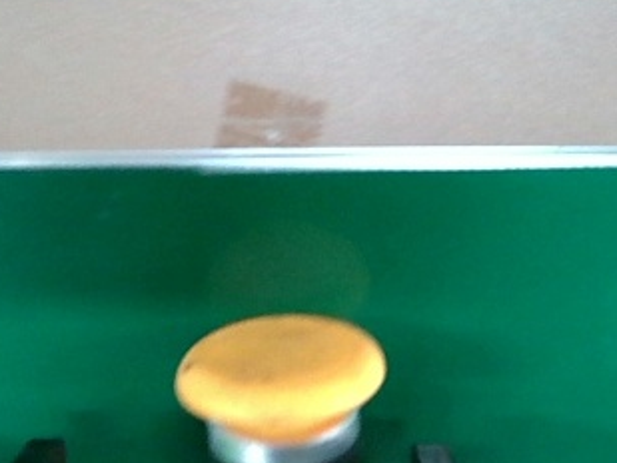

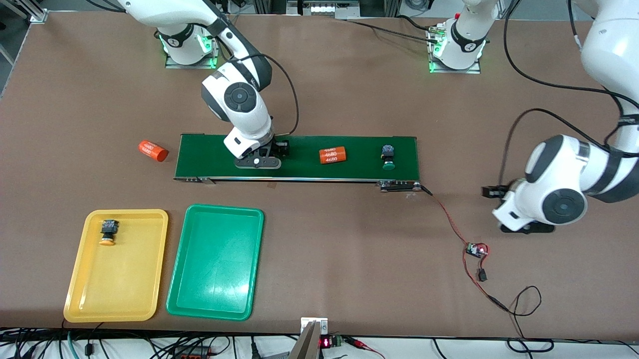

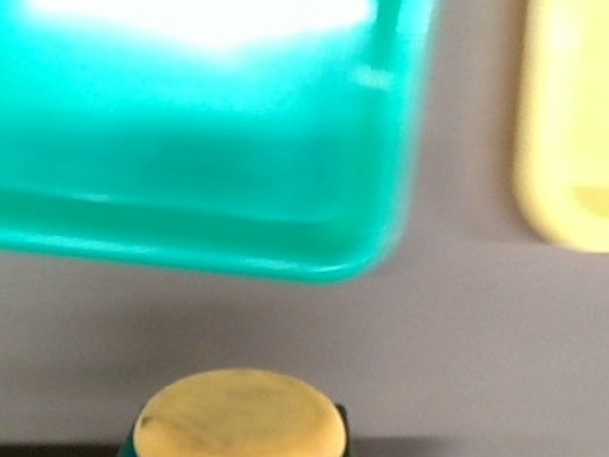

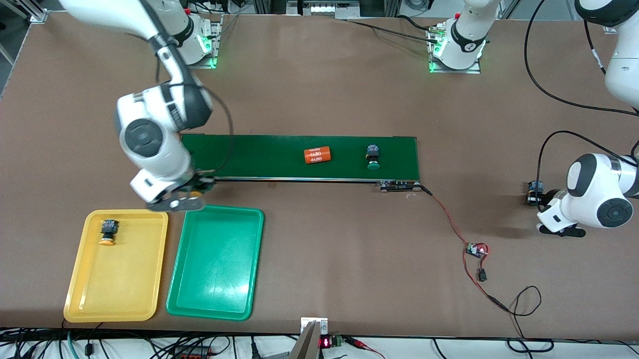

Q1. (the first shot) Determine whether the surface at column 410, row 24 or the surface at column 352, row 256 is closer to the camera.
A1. the surface at column 352, row 256

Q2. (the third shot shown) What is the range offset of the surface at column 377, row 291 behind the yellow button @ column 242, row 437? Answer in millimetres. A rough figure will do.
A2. about 207 millimetres

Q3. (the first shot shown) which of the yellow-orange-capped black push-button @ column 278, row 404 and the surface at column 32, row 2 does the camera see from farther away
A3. the surface at column 32, row 2

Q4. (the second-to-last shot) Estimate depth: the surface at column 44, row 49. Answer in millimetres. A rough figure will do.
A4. about 291 millimetres

